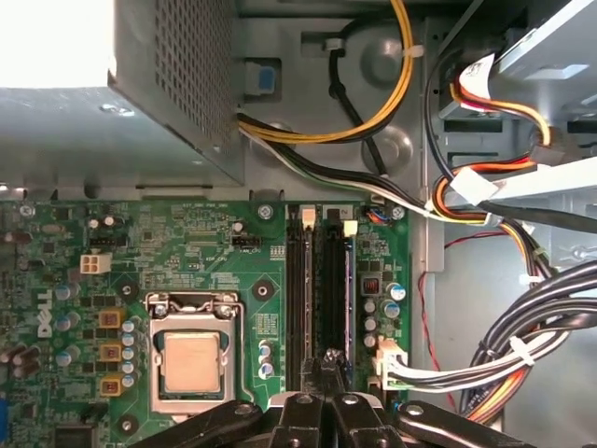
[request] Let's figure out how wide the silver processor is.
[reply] 3.1 cm
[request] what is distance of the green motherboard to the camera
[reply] 20.0 cm
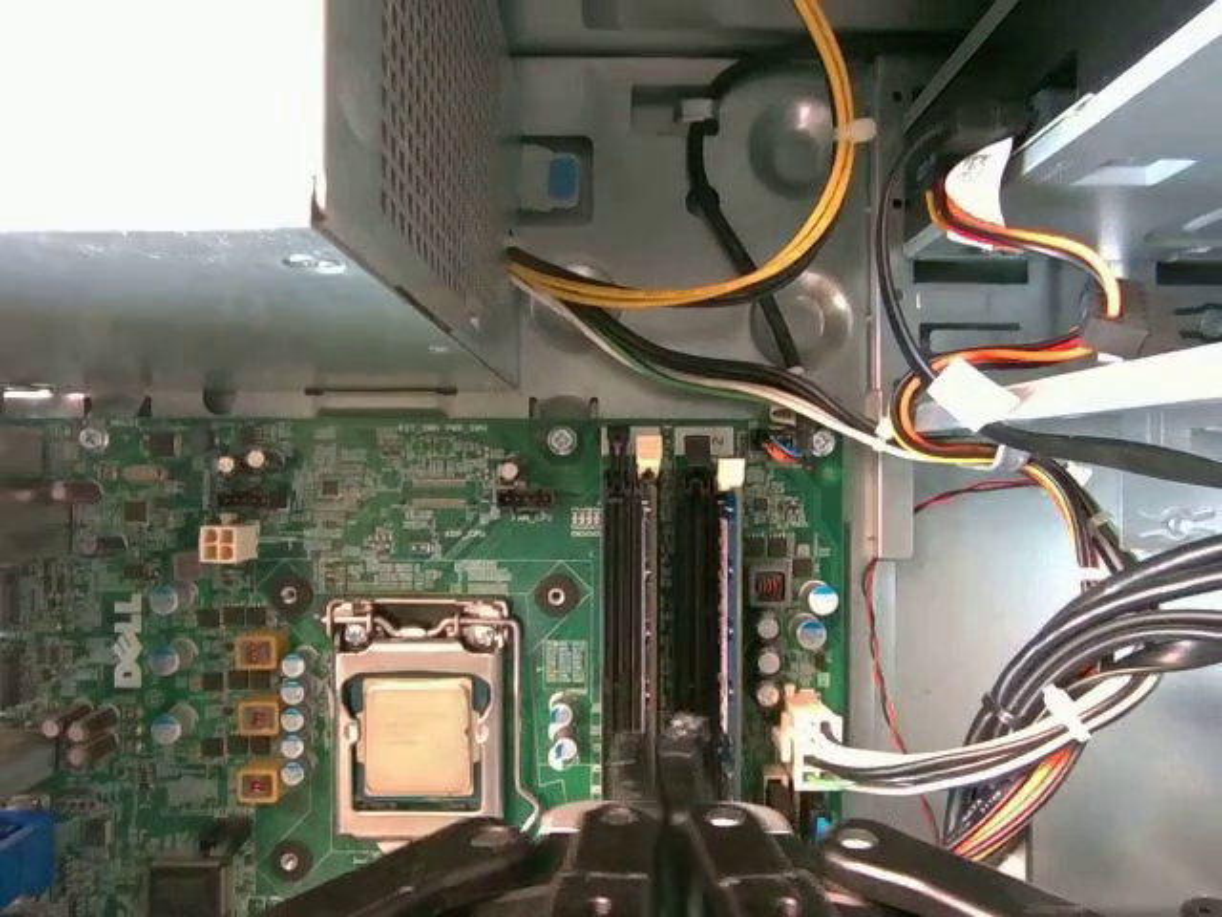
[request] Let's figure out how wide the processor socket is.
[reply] 3.1 cm
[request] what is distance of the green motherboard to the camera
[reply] 21.1 cm
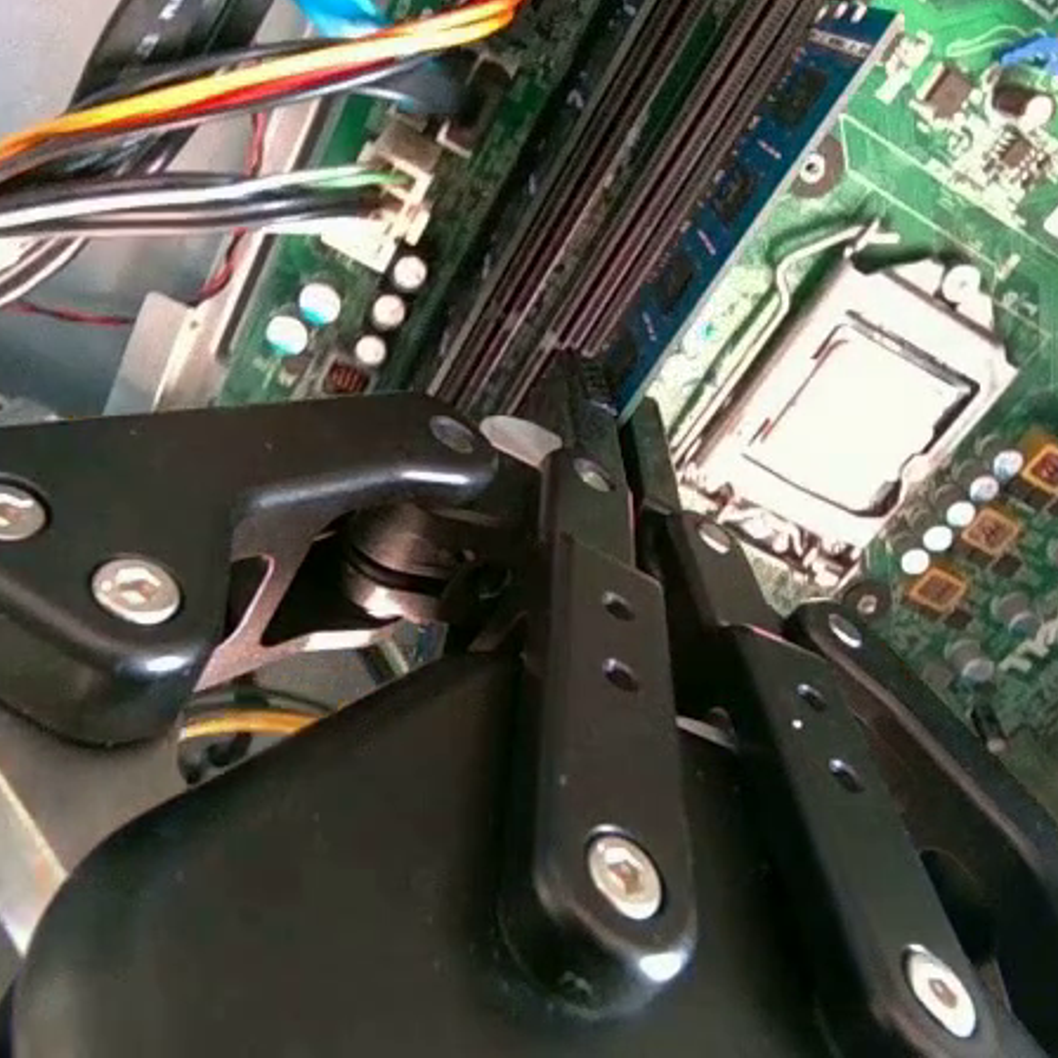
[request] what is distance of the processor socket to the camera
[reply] 19.1 cm
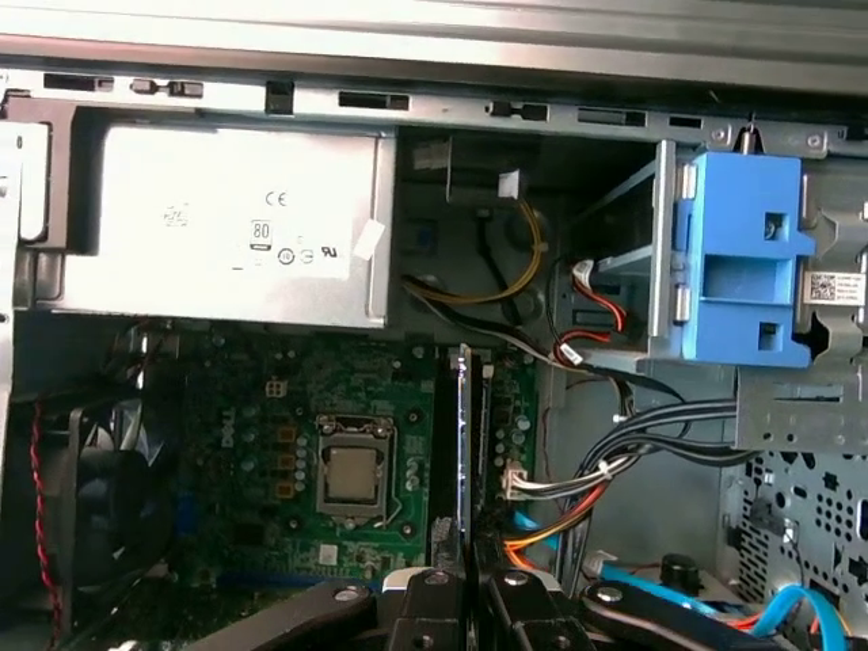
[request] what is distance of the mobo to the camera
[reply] 35.3 cm
